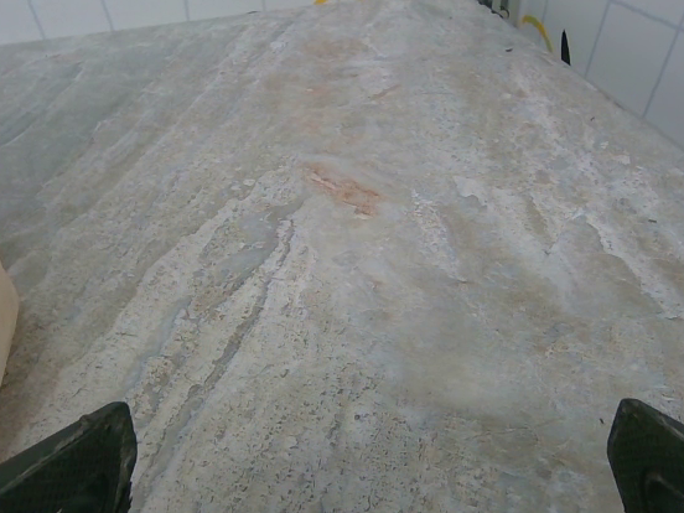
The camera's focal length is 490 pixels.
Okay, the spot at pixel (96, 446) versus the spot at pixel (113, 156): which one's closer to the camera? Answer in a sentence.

The spot at pixel (96, 446) is closest.

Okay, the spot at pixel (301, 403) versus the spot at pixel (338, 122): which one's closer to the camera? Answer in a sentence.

The spot at pixel (301, 403) is closest.

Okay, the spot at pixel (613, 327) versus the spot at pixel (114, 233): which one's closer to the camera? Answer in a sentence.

The spot at pixel (613, 327) is closest.

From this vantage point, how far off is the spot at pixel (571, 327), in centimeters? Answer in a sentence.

Its depth is about 17.2 centimeters.

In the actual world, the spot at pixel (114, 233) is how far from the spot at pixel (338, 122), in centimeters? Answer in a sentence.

I get 14.0 centimeters.

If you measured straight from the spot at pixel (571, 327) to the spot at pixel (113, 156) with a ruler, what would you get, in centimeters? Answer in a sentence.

I get 25.3 centimeters.

